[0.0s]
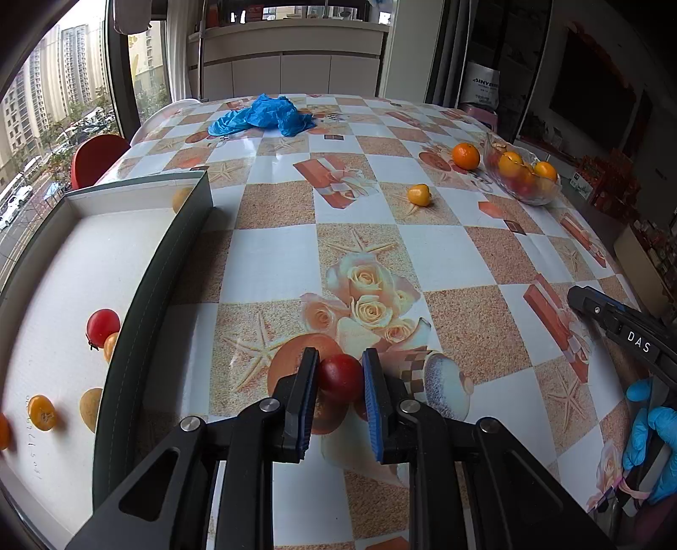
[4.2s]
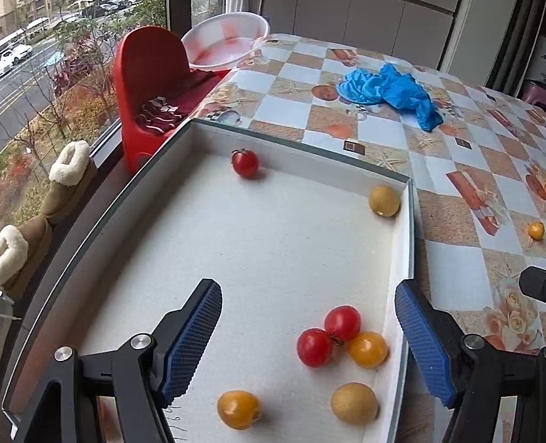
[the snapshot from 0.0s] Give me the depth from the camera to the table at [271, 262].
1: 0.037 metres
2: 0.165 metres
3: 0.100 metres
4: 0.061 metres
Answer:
2
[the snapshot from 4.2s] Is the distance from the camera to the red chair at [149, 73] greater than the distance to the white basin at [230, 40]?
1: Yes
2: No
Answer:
2
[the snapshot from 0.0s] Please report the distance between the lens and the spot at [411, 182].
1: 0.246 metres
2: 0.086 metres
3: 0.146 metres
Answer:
1
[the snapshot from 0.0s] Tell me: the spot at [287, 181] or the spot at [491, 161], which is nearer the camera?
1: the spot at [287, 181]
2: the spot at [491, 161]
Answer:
1
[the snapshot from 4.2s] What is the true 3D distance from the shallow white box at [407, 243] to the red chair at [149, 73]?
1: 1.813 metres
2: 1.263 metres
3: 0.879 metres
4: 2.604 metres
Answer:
3
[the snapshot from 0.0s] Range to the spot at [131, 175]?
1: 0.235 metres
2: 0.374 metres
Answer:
1
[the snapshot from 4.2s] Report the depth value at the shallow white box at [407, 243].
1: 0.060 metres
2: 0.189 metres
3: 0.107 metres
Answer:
2
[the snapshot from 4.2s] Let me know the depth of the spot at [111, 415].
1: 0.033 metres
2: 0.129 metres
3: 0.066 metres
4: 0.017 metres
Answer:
2
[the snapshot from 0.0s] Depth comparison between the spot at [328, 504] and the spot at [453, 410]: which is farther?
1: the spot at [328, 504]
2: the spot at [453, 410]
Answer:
2
